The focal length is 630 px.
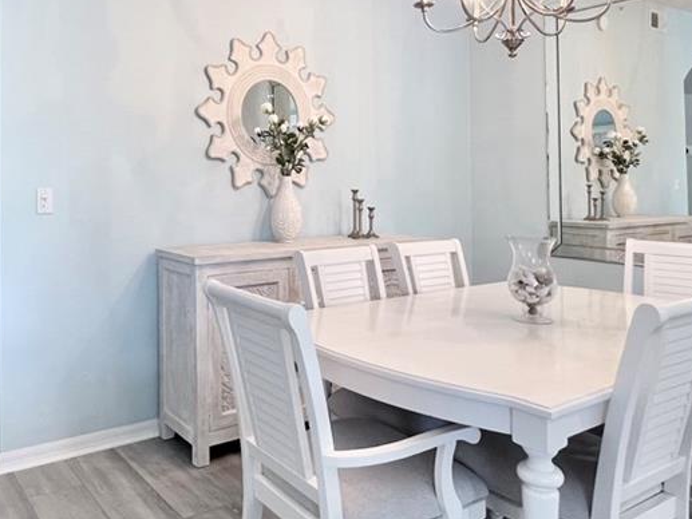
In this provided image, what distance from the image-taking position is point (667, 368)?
1.51m

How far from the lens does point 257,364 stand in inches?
58.3

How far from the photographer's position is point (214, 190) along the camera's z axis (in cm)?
319

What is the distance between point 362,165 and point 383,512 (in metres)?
2.68

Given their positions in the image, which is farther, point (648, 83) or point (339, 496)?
point (648, 83)

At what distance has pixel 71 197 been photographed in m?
2.68

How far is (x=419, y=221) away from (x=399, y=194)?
0.25 metres

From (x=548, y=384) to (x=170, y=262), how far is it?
1.84m

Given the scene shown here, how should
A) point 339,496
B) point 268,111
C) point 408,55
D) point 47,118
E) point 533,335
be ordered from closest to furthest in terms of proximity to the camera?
point 339,496
point 533,335
point 47,118
point 268,111
point 408,55

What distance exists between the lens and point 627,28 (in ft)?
12.5

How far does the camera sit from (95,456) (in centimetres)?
272

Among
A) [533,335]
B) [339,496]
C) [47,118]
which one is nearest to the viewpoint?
[339,496]

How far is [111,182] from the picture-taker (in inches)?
110

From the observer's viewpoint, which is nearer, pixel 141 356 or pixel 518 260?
pixel 518 260

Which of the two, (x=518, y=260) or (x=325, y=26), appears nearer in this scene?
(x=518, y=260)

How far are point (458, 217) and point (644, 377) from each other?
306 centimetres

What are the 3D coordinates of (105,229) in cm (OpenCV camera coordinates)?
(-113, -14, 279)

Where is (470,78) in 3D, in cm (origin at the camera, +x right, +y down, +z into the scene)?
(80, -124, 449)

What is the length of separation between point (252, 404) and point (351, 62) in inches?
108

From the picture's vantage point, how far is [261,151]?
3333 mm

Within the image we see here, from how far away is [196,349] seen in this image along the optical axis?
8.79 feet

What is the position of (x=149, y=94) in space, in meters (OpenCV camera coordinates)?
(-0.96, -0.81, 2.91)

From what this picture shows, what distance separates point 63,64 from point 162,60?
0.50 m
